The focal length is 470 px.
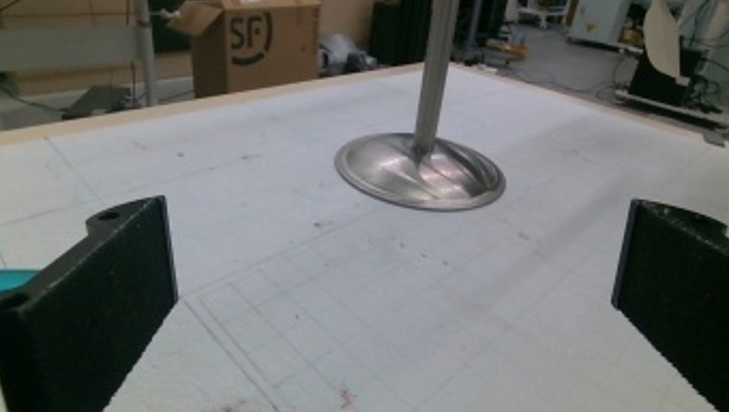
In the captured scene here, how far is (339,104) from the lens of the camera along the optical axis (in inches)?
22.87

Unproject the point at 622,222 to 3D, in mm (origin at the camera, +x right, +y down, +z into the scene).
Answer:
(214, 13, 393)

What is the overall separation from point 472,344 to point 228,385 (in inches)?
4.89

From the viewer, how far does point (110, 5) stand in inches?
80.80

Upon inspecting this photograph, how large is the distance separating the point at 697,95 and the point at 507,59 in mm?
1196

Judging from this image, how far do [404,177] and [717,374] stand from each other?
0.321 m

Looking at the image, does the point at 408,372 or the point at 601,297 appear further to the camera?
the point at 601,297

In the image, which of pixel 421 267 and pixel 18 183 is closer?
pixel 421 267

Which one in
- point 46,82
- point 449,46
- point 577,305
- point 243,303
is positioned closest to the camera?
point 243,303

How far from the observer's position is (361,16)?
10.306 ft

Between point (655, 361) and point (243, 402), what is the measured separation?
0.212 m

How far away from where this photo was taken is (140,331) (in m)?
0.079

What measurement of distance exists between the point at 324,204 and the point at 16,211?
0.212 metres

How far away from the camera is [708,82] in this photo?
284.7cm

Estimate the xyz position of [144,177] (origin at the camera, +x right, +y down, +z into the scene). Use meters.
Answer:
(-0.176, -0.023, 0.364)

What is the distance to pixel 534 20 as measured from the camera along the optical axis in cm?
414.8

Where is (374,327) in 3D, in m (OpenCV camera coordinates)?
(0.005, 0.064, 0.250)

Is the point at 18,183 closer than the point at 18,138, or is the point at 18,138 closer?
the point at 18,183

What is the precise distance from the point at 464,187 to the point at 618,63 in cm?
371.9

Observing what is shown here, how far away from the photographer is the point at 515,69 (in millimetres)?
3148

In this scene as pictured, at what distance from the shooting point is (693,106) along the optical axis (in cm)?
276.2

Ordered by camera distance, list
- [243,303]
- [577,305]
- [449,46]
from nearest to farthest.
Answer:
[243,303]
[577,305]
[449,46]

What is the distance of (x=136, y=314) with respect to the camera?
7.8cm
